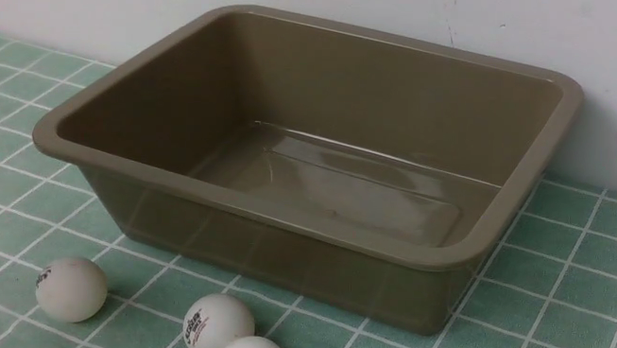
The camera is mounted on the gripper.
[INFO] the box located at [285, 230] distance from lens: 47.3 cm
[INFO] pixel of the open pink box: not found
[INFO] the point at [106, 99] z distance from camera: 59.9 cm
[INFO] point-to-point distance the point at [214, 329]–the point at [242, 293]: 7.2 cm
